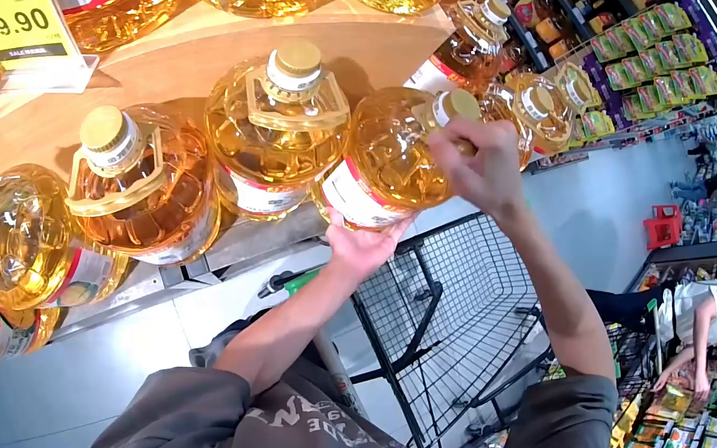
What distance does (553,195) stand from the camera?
6.927ft

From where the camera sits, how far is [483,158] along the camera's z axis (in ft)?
0.89

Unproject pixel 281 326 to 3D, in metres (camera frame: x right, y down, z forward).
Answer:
(-0.093, 0.125, 0.383)

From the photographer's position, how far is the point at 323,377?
0.53m

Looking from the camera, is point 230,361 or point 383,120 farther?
point 383,120

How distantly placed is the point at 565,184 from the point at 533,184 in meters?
0.45

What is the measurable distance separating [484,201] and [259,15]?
12.51 inches

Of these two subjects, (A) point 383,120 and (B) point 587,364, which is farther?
(A) point 383,120

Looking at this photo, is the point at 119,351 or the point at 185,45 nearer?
the point at 185,45

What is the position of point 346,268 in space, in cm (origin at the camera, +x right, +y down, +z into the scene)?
(-1.6, 6.2, 46.3)

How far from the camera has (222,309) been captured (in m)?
1.26

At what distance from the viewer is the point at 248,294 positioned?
4.220 feet

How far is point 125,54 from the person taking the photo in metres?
0.26

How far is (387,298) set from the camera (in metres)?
1.12

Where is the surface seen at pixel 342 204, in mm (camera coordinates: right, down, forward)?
(-24, -29, 508)

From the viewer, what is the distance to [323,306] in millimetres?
424

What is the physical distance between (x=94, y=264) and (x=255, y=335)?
23.9cm

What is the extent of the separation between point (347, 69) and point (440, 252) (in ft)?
2.94

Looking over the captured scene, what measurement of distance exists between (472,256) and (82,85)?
127.1cm

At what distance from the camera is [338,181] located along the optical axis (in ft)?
1.56

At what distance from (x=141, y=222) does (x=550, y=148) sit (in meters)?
0.73
